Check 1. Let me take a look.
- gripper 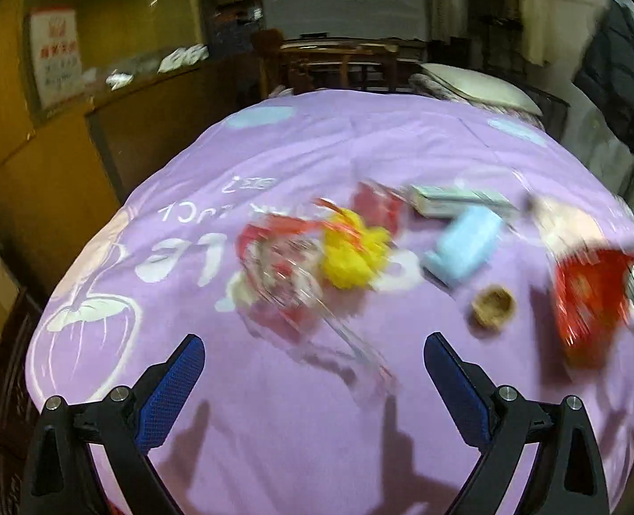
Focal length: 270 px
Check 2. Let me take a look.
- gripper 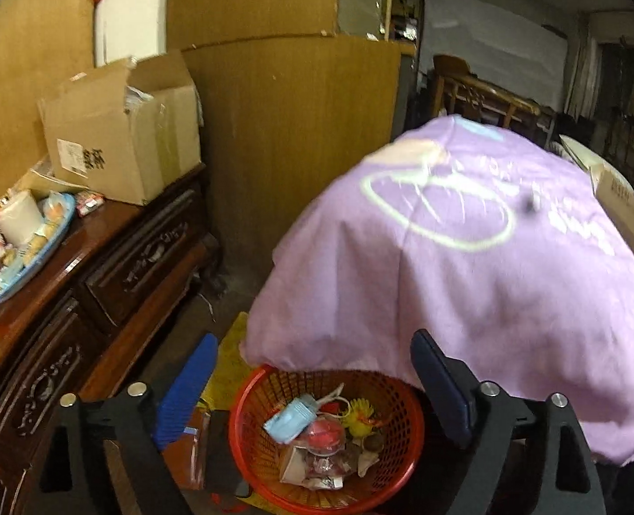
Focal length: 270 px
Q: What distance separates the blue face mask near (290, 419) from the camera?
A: 28.5 centimeters.
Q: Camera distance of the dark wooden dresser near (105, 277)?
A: 35.5 centimeters.
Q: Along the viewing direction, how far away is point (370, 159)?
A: 32.1 centimeters.
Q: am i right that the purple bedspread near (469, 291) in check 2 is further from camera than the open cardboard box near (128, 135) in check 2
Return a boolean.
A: False
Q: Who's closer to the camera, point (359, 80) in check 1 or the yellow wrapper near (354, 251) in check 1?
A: The yellow wrapper near (354, 251) in check 1.
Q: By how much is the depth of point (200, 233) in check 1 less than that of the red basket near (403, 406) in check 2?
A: 4.2 centimeters.
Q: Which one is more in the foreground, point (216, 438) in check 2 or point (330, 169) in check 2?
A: Point (216, 438) in check 2.
